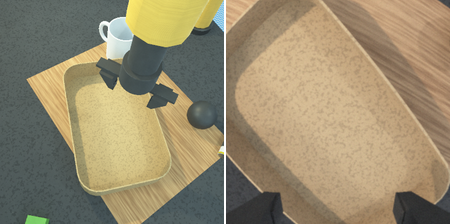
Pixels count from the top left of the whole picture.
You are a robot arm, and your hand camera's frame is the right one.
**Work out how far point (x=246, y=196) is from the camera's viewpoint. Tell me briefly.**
The range from the camera to point (x=246, y=196) is 29.5 centimeters.

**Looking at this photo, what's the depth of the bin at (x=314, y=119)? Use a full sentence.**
Relative to the camera, the bin at (x=314, y=119) sits at a depth of 25.5 centimeters.

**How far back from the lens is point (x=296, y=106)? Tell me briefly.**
By my estimate, point (x=296, y=106) is 25.3 centimeters from the camera.

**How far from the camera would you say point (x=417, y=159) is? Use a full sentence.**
Relative to the camera, point (x=417, y=159) sits at a depth of 26.2 centimeters.

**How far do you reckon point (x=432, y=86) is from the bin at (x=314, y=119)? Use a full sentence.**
The distance from point (x=432, y=86) to the bin at (x=314, y=119) is 15.1 centimeters.

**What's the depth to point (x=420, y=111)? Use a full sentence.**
The estimated depth of point (x=420, y=111) from the camera is 25.0 centimeters.

